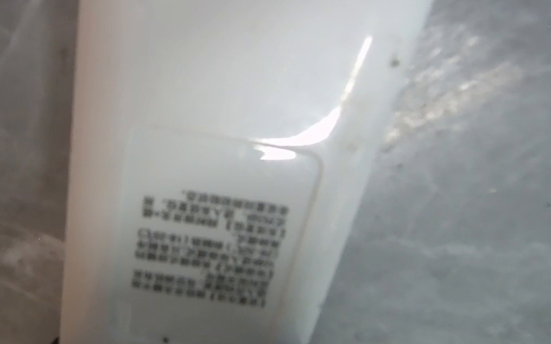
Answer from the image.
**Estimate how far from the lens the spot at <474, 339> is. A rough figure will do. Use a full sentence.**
The z-distance from the camera to the spot at <474, 339> is 110 mm.

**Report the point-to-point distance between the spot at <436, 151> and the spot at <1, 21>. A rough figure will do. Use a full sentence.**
As the crow flies, the spot at <436, 151> to the spot at <1, 21> is 92 mm.

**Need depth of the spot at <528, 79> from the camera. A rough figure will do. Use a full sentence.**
By my estimate, the spot at <528, 79> is 84 mm from the camera.

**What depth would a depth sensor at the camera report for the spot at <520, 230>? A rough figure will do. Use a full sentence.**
The distance between the lens and the spot at <520, 230> is 98 mm.

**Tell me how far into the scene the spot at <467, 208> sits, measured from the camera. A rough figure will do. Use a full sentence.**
The spot at <467, 208> is at a depth of 94 mm.

